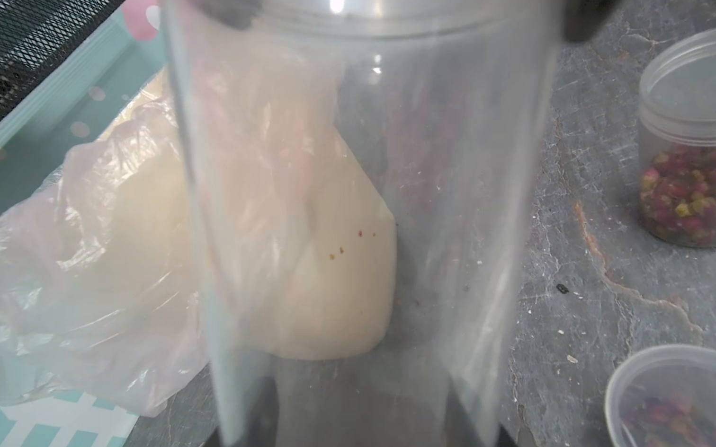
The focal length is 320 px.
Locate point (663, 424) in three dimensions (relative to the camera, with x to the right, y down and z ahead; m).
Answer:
(0.177, 0.109, 0.184)

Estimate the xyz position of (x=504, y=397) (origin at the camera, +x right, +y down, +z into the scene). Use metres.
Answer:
(0.112, 0.124, 0.243)

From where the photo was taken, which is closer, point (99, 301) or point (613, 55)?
point (99, 301)

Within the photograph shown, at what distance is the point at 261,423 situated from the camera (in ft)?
0.27

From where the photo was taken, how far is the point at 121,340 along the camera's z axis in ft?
0.46

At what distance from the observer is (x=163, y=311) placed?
0.479ft

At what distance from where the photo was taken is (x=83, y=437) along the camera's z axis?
0.48 metres

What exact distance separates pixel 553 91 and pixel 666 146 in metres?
0.22

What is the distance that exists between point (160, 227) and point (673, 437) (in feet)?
0.95

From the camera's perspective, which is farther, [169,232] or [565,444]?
[565,444]

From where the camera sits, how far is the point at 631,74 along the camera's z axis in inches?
12.84

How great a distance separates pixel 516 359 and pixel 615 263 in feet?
0.34

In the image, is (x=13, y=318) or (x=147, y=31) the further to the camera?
(x=147, y=31)

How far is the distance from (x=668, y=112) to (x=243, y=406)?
0.30 metres

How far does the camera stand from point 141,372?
154 millimetres

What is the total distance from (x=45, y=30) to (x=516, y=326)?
65.4cm

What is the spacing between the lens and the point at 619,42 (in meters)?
0.36

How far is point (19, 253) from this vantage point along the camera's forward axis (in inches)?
4.98

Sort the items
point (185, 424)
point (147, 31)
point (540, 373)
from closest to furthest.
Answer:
point (540, 373)
point (185, 424)
point (147, 31)

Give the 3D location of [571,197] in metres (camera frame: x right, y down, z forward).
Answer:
(0.199, -0.023, 0.293)

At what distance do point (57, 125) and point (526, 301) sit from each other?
635 mm

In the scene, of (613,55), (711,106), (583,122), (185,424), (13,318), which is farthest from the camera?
(185,424)

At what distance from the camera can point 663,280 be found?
0.23 m
